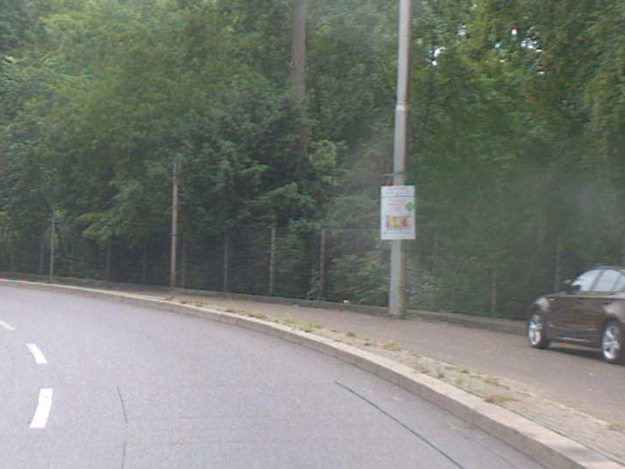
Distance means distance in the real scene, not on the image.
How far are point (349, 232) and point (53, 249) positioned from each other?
20.2m

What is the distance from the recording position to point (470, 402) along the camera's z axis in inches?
477

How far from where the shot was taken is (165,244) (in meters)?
48.8

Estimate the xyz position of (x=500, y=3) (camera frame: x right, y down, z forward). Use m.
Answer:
(4.20, -4.91, 31.21)

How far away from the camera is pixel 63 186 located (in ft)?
166

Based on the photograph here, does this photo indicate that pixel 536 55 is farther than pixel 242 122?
No

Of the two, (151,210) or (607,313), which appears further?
(151,210)

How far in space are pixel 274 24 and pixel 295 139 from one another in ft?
33.1

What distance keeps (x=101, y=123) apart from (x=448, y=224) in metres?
12.3

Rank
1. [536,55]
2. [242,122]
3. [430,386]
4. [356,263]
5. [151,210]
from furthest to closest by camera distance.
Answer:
[151,210]
[242,122]
[356,263]
[536,55]
[430,386]

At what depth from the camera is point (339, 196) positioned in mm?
43421

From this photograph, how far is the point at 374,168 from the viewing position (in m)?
42.8

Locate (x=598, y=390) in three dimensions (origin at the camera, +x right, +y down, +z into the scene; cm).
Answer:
(317, 165, 1543)

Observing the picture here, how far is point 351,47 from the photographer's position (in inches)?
1923

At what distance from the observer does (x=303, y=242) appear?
131ft

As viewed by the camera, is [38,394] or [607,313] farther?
[607,313]

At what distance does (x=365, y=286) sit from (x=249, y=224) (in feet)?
17.8

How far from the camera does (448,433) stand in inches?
443

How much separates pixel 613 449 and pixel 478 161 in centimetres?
4233

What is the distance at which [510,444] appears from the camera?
10.6 meters

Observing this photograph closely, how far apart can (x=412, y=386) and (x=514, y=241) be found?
20297mm

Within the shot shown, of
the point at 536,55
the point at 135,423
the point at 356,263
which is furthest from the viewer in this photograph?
the point at 356,263

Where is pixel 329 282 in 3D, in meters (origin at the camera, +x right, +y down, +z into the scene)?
(0.49, 1.31, 40.42)
